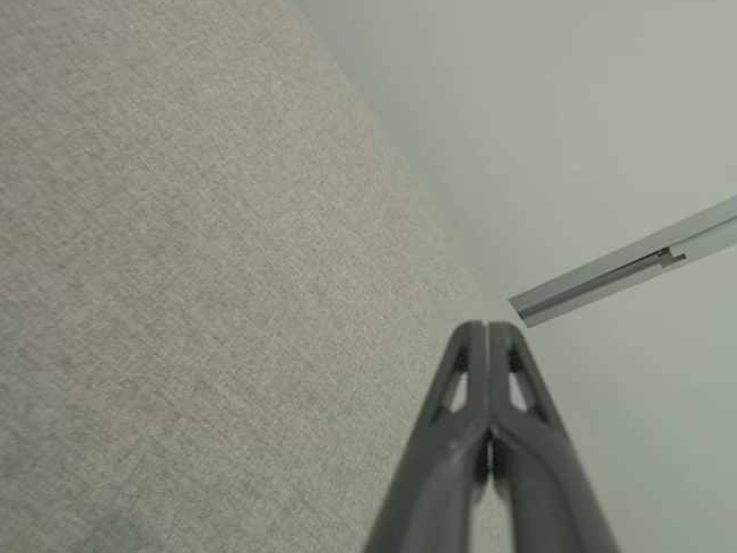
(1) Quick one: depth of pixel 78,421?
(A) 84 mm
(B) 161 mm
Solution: (B) 161 mm
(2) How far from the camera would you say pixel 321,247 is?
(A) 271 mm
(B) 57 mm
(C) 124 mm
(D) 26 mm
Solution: (A) 271 mm
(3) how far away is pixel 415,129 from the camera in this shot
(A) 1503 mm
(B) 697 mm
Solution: (B) 697 mm
